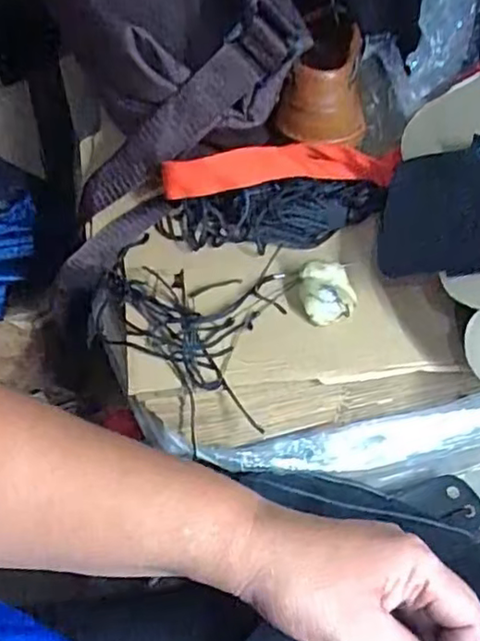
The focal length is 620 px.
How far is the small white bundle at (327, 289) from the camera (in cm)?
40.9
